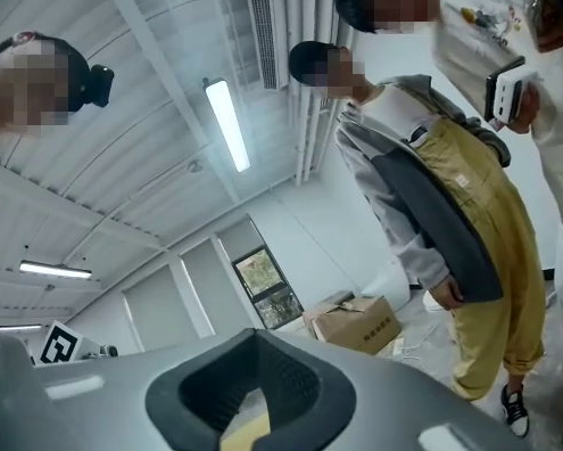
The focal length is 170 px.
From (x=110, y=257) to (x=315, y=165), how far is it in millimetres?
4143

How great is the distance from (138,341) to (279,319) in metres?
3.014

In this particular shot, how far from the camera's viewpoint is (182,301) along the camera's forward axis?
2675 mm

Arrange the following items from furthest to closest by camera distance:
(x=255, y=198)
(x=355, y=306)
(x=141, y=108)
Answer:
(x=255, y=198), (x=355, y=306), (x=141, y=108)

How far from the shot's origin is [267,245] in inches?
118.63

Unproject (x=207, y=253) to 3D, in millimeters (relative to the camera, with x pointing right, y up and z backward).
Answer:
(-1403, -517, -3053)

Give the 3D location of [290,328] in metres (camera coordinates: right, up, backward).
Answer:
(0.183, -1.647, -2.496)

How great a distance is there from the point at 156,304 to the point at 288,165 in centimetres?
375.1

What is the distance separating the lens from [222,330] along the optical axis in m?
2.589

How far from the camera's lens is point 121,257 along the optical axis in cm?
238.1

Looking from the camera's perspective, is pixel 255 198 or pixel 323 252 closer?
pixel 323 252

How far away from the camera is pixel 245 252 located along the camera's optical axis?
3081mm

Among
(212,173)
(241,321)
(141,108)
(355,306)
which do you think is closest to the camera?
(141,108)

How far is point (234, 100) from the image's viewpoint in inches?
57.62

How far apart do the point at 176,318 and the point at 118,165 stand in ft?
8.974

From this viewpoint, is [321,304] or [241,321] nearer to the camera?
[321,304]

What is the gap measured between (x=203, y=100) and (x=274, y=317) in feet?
10.389

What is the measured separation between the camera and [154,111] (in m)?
1.189

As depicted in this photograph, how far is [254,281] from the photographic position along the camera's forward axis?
2918 millimetres

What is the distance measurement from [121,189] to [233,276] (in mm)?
2203

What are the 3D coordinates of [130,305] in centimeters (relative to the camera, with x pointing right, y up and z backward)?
(-325.2, -168.4, -263.3)

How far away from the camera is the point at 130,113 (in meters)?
1.050

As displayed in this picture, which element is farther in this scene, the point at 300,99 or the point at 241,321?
the point at 241,321
